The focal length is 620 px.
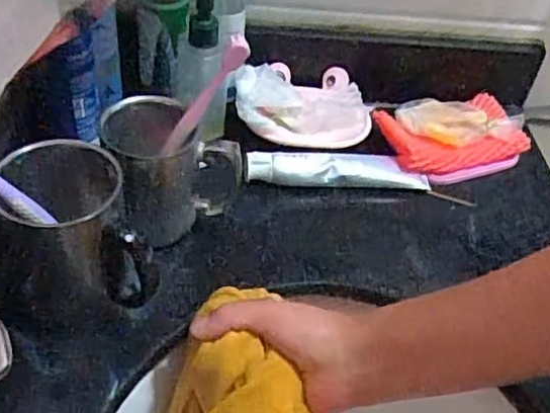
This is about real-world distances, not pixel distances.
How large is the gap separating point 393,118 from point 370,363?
0.325 metres

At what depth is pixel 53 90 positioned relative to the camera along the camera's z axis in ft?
1.648

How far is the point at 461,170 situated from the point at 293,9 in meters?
0.241

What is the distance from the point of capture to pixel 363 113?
0.641 metres

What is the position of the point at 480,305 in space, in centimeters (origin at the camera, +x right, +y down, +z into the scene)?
(12.9, 6.2, 39.3)

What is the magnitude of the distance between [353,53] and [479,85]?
15.9 centimetres

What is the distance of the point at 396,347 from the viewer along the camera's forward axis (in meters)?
0.401

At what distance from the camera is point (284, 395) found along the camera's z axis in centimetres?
41.0

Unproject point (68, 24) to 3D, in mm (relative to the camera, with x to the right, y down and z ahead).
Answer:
(-144, -126, 429)

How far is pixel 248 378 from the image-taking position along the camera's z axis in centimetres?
41.4

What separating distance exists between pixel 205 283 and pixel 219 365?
0.109m

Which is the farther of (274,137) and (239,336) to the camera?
(274,137)

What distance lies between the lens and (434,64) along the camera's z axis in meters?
0.703

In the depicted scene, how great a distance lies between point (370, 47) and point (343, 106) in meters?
0.082

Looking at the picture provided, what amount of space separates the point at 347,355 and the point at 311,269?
0.150m

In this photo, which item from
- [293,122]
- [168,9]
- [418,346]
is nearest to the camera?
[418,346]

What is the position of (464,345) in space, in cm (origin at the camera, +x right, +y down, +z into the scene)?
(11.9, 8.7, 39.5)

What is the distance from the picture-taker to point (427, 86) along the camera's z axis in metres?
0.723

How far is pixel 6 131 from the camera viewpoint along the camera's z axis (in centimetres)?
46.5

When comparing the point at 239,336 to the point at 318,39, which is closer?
the point at 239,336

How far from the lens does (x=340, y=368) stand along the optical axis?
40.6 cm

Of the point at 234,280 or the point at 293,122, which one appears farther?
the point at 293,122

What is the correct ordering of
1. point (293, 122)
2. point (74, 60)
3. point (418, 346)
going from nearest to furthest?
point (418, 346) < point (74, 60) < point (293, 122)
